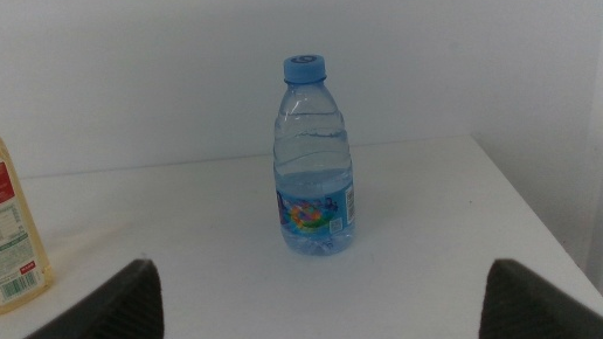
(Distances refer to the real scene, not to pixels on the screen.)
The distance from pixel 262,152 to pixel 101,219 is 21.1 cm.
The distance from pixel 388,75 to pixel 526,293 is 54.1 cm.
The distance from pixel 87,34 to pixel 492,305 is 58.5 cm.
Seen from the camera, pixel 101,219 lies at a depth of 55.4 cm.
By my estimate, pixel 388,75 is 62.0 cm from the camera.
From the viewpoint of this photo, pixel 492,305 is 11.3 cm away.
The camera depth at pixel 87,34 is 59.2 cm.
